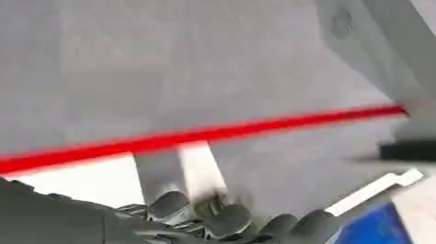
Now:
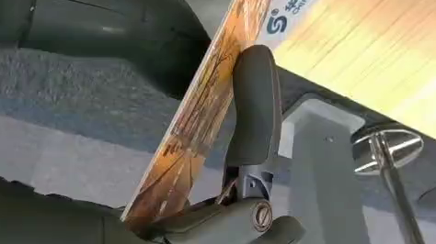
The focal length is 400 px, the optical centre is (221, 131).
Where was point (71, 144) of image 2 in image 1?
[83, 3]
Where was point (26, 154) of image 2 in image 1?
[45, 29]
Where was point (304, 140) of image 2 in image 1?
out of view
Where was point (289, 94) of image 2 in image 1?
out of view
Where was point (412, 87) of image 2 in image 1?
out of view
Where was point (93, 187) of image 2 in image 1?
[120, 49]
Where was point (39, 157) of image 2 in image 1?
[58, 28]
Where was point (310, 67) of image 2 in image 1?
out of view
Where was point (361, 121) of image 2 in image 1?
out of view
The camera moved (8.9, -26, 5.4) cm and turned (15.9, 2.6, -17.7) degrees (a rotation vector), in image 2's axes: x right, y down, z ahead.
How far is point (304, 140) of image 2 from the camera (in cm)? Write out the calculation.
Match in image 1: out of view, so can't triangulate
Estimated depth ≈ 130.9 cm
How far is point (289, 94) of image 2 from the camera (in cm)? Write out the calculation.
Match in image 1: out of view, so can't triangulate
Estimated depth ≈ 132.7 cm
